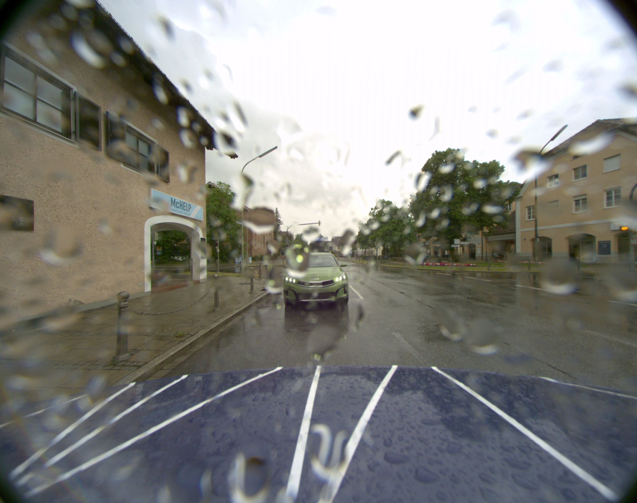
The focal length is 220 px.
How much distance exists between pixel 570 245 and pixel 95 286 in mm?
41700

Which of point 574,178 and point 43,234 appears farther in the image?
point 574,178

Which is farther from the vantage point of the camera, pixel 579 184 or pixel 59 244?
pixel 579 184

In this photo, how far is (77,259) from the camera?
5.23 meters

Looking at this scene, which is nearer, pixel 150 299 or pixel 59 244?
pixel 59 244

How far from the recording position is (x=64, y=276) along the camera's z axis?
16.3 ft

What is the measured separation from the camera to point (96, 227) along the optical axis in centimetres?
564

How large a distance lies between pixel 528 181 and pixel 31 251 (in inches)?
1488

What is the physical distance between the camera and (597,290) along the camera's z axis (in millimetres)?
20020

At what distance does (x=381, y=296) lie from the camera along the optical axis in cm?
796

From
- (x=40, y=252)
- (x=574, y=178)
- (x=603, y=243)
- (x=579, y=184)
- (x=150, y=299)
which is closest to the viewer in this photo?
(x=40, y=252)

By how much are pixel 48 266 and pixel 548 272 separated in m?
24.8

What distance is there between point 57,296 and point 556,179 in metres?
39.6

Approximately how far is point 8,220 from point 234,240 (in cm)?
3024

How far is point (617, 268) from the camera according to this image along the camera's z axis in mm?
17100

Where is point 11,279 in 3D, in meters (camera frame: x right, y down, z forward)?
(-5.71, 0.47, 4.15)

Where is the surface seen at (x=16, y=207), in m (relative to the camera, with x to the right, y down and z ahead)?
(-5.70, -0.88, 4.21)

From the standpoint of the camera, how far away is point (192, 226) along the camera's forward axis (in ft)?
31.3

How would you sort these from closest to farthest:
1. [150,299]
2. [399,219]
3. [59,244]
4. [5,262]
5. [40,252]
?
1. [5,262]
2. [40,252]
3. [59,244]
4. [150,299]
5. [399,219]

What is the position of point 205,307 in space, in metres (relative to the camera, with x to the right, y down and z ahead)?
(-3.29, 1.55, 6.47)

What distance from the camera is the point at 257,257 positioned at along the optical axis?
153 ft

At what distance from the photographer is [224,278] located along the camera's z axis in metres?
13.4

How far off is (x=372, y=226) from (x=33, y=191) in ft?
186
